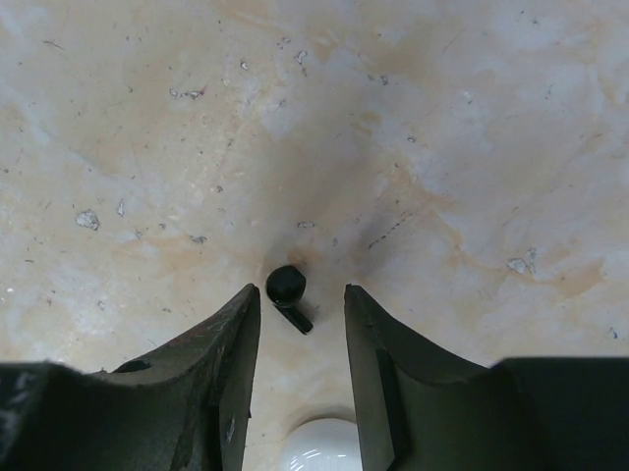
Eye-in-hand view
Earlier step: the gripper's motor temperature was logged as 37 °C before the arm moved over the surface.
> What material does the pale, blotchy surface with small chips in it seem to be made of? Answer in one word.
Stone
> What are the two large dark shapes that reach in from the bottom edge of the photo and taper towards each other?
The gripper's fingers
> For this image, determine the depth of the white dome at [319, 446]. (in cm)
17 cm
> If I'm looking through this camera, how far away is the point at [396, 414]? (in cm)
7 cm
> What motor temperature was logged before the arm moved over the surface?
The logged motor temperature was 37 °C.
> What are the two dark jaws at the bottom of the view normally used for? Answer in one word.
Gripping
